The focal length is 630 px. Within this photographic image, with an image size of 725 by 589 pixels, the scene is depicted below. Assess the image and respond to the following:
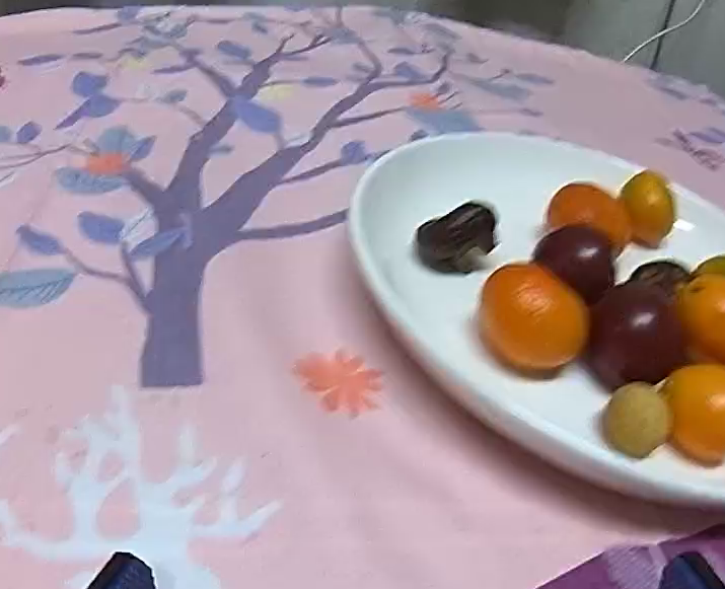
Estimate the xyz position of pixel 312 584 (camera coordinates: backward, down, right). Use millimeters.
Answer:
(-161, 80, -15)

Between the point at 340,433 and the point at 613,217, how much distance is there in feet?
0.587

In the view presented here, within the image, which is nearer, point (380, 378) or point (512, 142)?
point (380, 378)

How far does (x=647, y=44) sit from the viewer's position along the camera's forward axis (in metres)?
1.077

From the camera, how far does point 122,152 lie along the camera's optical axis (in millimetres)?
337

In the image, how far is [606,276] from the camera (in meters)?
0.248

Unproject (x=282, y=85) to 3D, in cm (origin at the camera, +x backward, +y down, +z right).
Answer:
(-43.5, -15.3, -5.9)

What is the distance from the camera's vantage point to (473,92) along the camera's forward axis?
482mm

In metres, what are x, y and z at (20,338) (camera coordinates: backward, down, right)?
(-0.217, 0.013, -0.133)

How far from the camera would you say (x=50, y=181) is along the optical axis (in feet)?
1.005

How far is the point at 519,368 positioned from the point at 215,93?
0.294 metres

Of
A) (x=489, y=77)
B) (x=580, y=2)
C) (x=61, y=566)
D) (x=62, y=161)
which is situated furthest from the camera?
(x=580, y=2)

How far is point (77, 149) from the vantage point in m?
0.336

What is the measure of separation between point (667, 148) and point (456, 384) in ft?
1.372

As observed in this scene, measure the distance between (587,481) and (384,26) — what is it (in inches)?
19.55

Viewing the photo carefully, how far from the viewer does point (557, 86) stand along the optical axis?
56.3 cm

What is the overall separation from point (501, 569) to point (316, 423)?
0.077 m

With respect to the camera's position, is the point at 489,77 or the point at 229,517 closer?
the point at 229,517

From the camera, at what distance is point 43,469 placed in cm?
17.5

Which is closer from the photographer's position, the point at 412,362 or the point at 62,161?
the point at 412,362

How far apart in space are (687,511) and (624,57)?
114.7 centimetres

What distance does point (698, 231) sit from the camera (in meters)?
0.340

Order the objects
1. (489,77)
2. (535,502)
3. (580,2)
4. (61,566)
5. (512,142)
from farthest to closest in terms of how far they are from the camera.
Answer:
1. (580,2)
2. (489,77)
3. (512,142)
4. (535,502)
5. (61,566)
